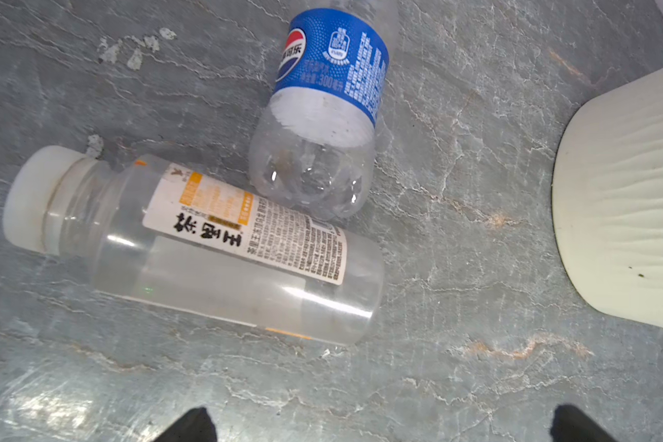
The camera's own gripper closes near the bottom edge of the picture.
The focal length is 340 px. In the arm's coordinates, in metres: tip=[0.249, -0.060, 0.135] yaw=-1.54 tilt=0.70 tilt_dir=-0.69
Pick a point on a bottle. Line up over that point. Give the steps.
Bottle: at (181, 242)
Going straight down, the gripper lands at: (268, 334)
Offset right in the image: about -0.046 m
Offset up in the image: about 0.050 m
Image right, in the arm's axes = (cos(yaw), sin(yaw)) = (cos(-1.54), sin(-1.54)) = (0.031, -1.000)
Image up, in the arm's axes = (-sin(yaw), cos(yaw)) = (1.000, 0.031)
Move = offset right * image right + offset up * image up = -0.046 * (0.031, -1.000) + 0.050 * (1.000, 0.031) = (0.049, 0.048) m
Target = tip + move = (0.249, -0.060) + (0.049, 0.048) = (0.298, -0.012) m
Length of the move = sqrt(0.049^2 + 0.048^2) = 0.069 m
Lined up already (within 0.02 m)? 0.069 >= 0.02, so no
